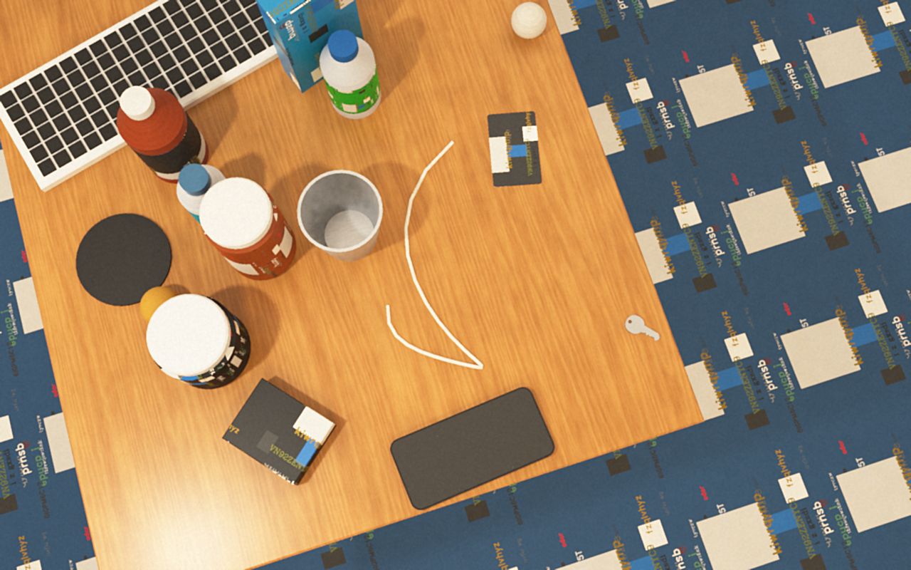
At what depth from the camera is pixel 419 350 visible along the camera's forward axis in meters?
1.052

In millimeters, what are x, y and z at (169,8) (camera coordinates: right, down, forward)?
(-325, -314, 1128)

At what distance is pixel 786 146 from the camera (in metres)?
2.059

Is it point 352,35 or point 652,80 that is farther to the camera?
point 652,80

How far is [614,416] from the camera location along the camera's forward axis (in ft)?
3.408

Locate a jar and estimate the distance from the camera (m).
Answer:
(198,341), 0.961 m

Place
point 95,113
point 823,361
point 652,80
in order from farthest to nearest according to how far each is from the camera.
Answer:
point 652,80, point 823,361, point 95,113

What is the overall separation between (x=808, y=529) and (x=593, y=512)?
1.341 feet

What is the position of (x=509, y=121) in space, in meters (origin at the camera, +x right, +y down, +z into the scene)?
(0.060, -0.183, 1.112)

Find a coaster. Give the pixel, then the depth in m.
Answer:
(123, 258), 1.076 m

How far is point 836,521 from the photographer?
74.41 inches

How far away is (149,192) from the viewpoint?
1097mm

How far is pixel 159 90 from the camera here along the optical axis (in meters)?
1.005

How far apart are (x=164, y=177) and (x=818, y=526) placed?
141.3 centimetres

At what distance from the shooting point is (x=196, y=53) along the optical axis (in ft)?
3.671

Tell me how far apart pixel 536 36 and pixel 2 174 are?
1395mm

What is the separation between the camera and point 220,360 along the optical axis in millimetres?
969

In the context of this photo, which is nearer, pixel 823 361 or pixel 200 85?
pixel 200 85

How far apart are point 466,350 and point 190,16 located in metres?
0.494
